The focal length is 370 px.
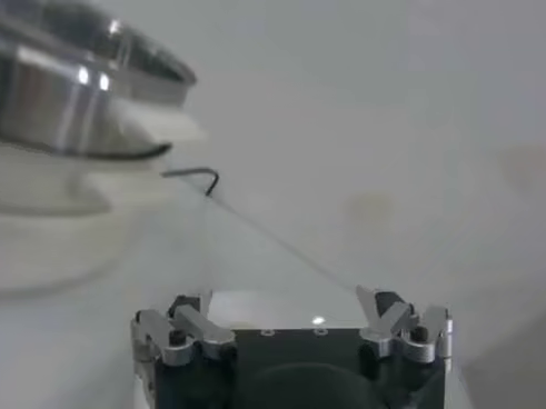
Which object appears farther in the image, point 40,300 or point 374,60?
point 374,60

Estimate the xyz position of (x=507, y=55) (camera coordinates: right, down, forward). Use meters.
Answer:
(0.340, -0.217, 0.536)

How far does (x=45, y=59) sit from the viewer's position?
0.227m

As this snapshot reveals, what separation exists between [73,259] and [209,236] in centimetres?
24.4

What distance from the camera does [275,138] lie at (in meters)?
0.651

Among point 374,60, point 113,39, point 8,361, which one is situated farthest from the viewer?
point 374,60

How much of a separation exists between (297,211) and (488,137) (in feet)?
1.074

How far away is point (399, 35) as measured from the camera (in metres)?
0.562

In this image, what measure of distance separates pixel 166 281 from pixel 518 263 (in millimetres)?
547

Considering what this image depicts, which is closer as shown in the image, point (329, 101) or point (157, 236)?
point (157, 236)

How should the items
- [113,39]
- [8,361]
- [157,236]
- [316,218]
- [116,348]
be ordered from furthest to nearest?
[316,218], [157,236], [113,39], [116,348], [8,361]

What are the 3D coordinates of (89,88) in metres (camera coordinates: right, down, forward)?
(-0.126, -0.079, 0.251)

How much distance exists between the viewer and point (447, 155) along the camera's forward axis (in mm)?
586

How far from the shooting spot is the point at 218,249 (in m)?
0.553

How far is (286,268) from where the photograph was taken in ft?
2.009

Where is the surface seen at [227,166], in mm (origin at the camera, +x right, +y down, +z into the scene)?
(-85, -71, 688)

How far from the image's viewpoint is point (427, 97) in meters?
0.575

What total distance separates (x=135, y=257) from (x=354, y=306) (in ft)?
1.209

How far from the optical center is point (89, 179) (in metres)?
0.278

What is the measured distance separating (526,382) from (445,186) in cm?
37.6

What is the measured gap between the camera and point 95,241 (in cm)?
35.6

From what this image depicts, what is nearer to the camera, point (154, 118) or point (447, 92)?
point (154, 118)

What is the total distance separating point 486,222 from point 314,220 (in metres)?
0.280
